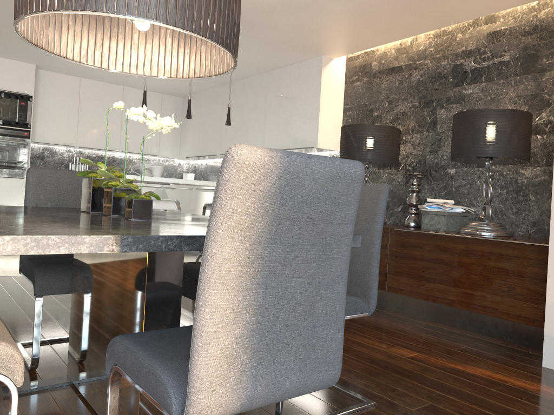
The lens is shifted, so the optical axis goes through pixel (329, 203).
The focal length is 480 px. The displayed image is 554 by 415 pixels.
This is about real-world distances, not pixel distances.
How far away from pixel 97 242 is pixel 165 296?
518 mm

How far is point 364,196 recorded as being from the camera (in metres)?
2.15

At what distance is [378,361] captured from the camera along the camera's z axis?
2.64 metres

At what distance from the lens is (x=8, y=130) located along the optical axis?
20.5 feet

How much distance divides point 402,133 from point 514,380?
288 centimetres

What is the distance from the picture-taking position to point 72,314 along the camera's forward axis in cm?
212

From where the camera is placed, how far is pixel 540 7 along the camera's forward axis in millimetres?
3812

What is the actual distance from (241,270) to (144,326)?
0.71m

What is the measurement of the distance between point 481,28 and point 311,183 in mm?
3786

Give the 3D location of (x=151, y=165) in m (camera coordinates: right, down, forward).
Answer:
(-1.67, -0.35, 4.47)

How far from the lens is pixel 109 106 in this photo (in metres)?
7.30

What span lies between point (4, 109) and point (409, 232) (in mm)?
5643

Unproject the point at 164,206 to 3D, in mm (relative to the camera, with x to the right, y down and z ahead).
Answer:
(-1301, 27, 3748)

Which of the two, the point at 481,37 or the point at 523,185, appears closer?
the point at 523,185

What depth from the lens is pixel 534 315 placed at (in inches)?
119

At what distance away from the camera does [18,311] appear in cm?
324

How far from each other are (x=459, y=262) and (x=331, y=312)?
2.51 meters

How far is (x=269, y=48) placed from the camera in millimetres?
5174

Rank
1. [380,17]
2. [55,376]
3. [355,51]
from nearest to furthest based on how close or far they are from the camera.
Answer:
[55,376] → [380,17] → [355,51]

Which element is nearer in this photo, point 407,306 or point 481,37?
point 407,306

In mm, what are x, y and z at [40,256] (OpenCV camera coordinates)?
(-1561, 293, 2574)

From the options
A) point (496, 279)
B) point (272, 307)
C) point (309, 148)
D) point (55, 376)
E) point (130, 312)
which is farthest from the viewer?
point (309, 148)
